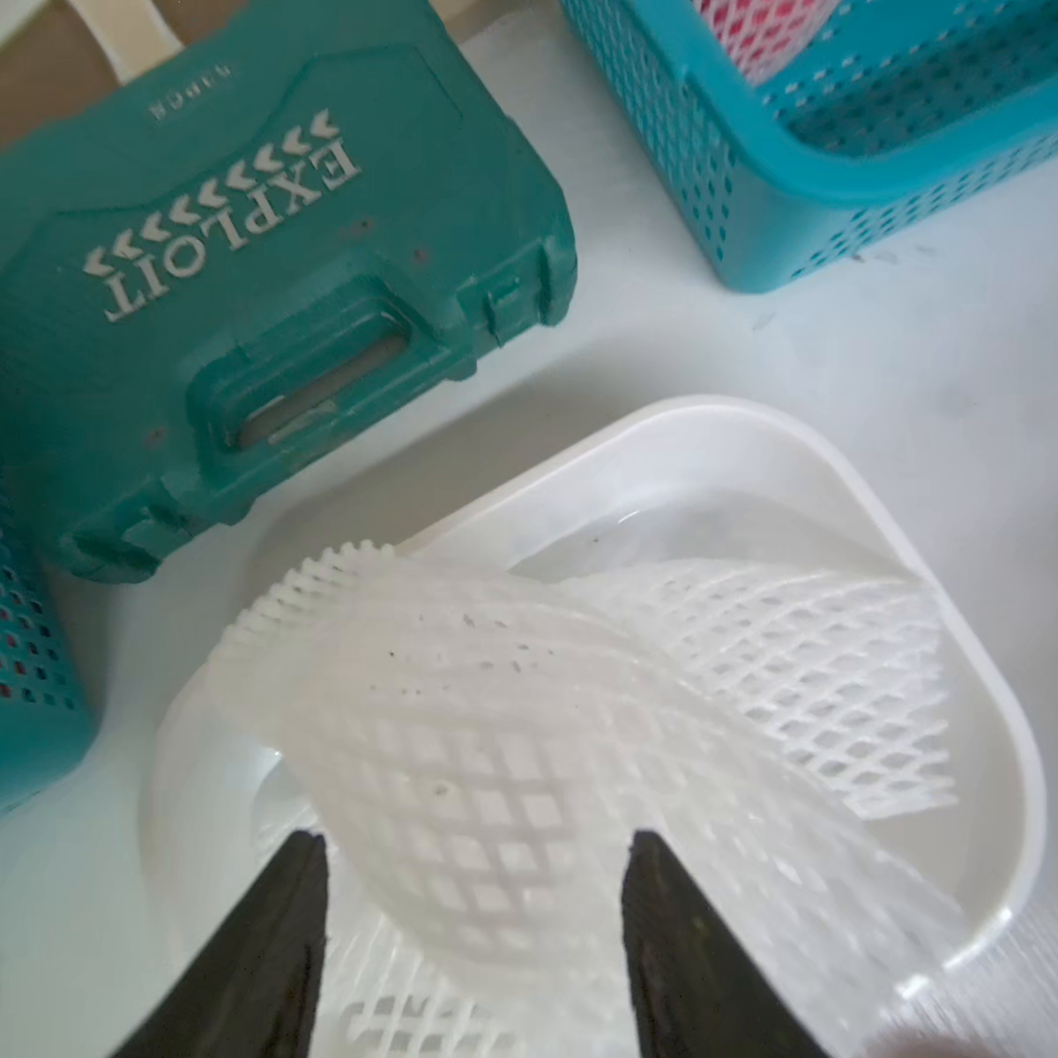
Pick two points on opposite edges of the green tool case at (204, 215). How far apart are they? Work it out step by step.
Real size ≈ 18.1 cm
Endpoints: (124, 87), (344, 439)
Size in pixels = √((344 - 124)² + (439 - 87)²) = 415 px
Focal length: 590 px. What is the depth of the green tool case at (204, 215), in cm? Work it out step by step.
Depth = focal length · real size / size in pixels = 590 · 18.1 / 415 = 25.7 cm
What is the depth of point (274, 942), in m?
0.072
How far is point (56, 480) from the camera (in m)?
0.222
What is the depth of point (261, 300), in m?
0.232
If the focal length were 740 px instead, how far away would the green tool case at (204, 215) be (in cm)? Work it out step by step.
Depth = focal length · real size / size in pixels = 740 · 18.1 / 415 = 32.3 cm
